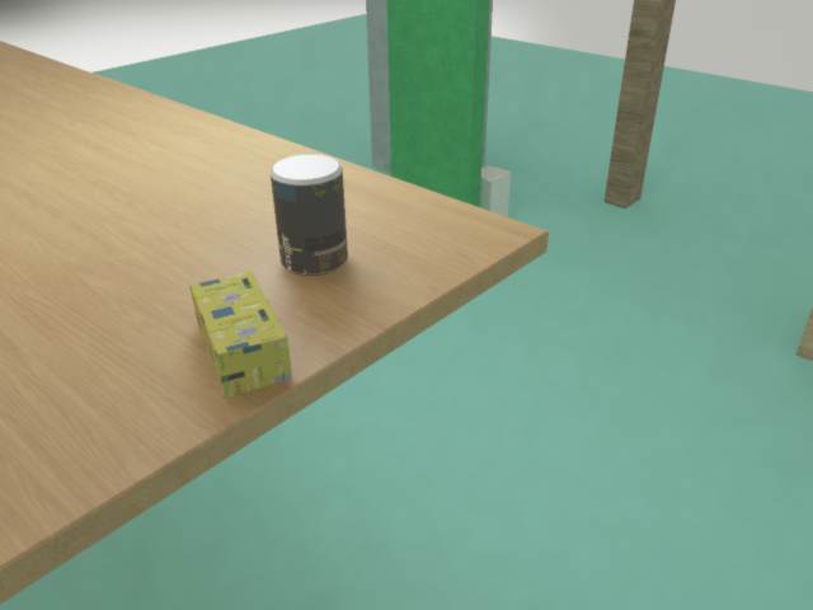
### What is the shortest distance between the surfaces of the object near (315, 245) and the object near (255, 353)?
7.3 cm.

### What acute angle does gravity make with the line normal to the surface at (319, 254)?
90°.

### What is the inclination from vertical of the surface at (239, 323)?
90°.

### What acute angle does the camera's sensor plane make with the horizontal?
58°.

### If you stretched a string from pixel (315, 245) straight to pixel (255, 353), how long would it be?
18.7 cm.

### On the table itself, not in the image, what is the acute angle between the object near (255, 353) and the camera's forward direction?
24°.

